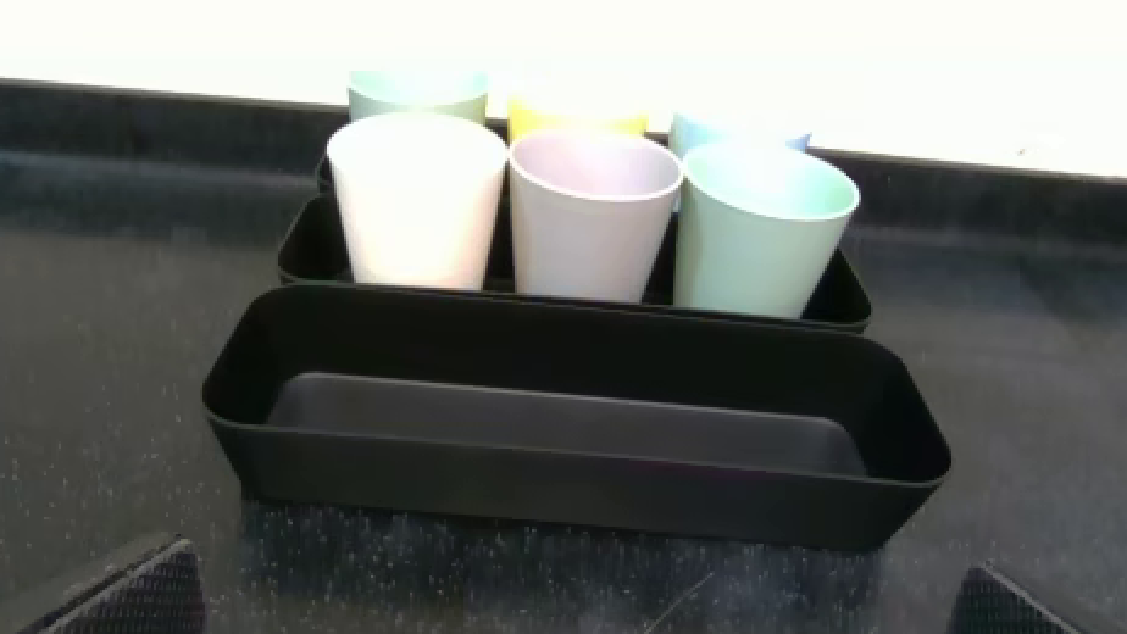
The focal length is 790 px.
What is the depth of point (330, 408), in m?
0.36
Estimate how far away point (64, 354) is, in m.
0.38
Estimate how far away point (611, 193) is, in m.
0.40
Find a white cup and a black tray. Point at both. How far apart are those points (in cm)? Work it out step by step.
White cup: pixel (440, 145), depth ≈ 38.7 cm
Black tray: pixel (489, 406), depth ≈ 36.6 cm
Difference in the image plane ≈ 12.9 cm
Depth difference = 38.7 - 36.6 = 2.1 cm
Straight-line distance = √(difference in the image plane² + depth difference²) = √(12.9² + 2.1²) = 13.1 cm
